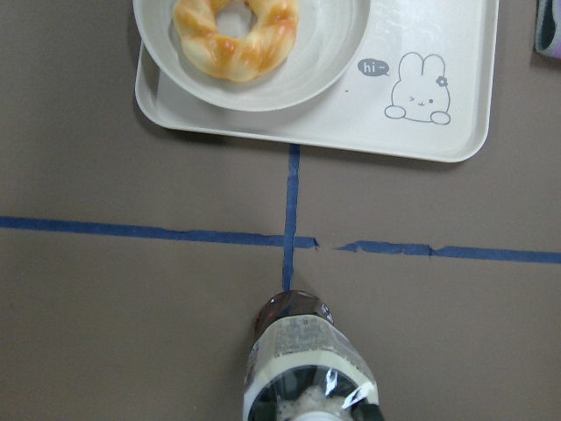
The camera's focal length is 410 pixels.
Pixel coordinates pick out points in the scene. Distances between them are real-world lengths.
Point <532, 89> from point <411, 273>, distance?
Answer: 205 millimetres
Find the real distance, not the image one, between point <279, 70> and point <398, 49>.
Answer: 112 millimetres
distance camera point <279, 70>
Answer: 358 millimetres
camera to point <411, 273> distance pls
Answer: 361 millimetres
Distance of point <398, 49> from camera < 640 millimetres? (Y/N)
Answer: Y
